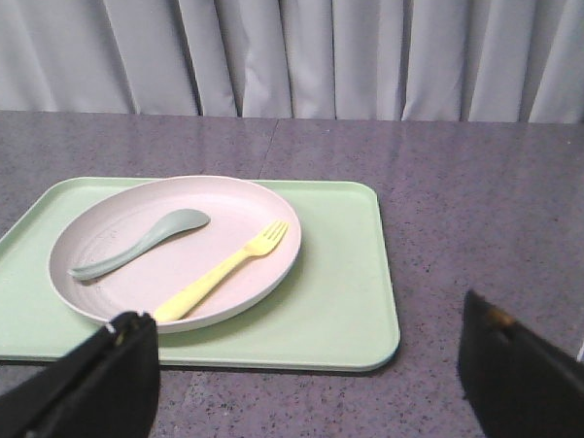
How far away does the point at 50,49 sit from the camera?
754 millimetres

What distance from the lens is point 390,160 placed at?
0.642 m

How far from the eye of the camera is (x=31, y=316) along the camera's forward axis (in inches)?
16.12

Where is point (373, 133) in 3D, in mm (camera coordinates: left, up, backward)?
(-123, 128, -716)

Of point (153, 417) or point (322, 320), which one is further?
point (322, 320)

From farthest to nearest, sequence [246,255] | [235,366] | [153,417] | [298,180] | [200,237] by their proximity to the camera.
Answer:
[298,180] > [200,237] > [246,255] > [235,366] > [153,417]

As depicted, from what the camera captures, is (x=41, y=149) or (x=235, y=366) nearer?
(x=235, y=366)

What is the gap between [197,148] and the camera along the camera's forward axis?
685 mm

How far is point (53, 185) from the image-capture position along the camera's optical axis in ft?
1.981

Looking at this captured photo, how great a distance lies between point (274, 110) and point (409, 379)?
20.66 inches

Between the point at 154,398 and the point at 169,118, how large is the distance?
71.3cm

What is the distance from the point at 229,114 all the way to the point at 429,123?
322 mm

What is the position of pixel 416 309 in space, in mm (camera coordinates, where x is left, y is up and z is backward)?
(-106, -77, -409)

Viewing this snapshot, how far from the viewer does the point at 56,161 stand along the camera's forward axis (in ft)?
2.157

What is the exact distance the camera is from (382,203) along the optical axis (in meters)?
0.550

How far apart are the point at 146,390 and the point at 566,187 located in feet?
1.936

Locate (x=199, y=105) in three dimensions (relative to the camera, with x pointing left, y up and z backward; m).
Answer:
(0.153, 0.188, -0.792)

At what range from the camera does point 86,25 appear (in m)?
0.724

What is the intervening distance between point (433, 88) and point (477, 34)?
0.307 ft

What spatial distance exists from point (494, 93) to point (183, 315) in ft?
1.910

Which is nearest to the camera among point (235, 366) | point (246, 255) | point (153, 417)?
point (153, 417)

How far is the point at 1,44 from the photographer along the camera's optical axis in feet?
2.491

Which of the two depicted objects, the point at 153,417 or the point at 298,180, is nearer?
the point at 153,417
